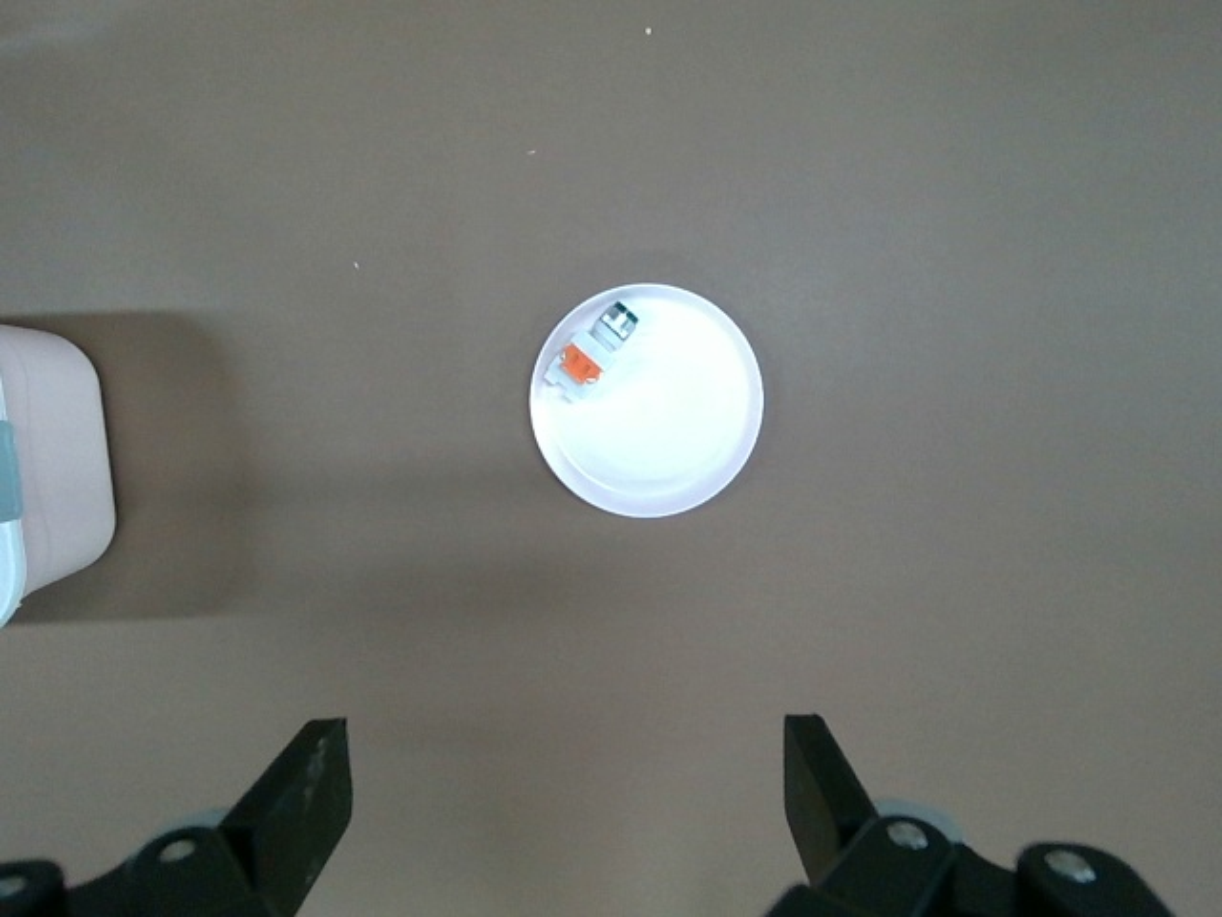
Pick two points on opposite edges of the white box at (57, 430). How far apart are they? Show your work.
Real size: about 18.6 cm
Opposite edges: (57, 337), (57, 579)
Size in the image = 579 - 337 = 242 px
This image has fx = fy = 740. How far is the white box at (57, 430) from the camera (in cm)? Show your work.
Distance = focal length * real size / size in the image = 740 * 18.6 / 242 = 56.9 cm
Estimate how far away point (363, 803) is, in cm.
64.6
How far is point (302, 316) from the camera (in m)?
0.600
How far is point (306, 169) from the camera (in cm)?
58.7
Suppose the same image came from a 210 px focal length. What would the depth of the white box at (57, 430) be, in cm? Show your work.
Distance = focal length * real size / size in the image = 210 * 18.6 / 242 = 16.1 cm
